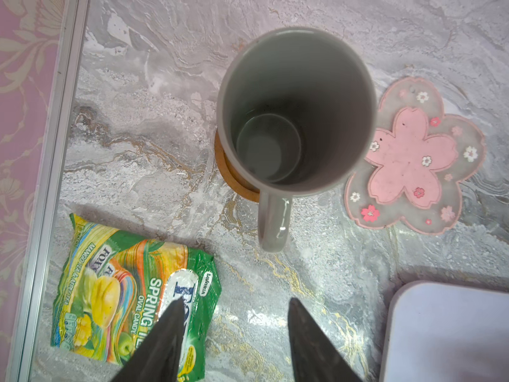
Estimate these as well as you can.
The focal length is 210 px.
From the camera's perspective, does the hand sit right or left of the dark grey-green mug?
Left
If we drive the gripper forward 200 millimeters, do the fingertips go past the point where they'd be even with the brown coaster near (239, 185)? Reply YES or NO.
YES
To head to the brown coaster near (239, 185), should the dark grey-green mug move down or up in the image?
Down
